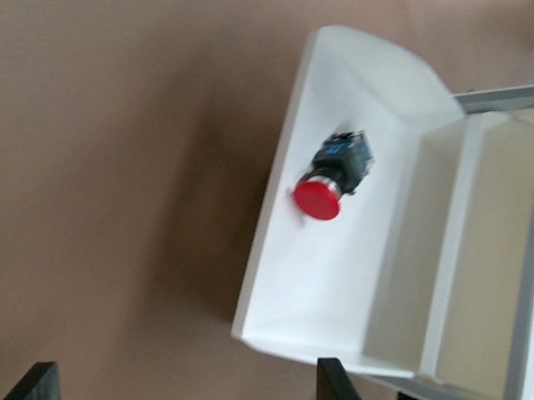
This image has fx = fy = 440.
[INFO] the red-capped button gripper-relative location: 0.08 m right, 0.05 m up, 0.17 m forward
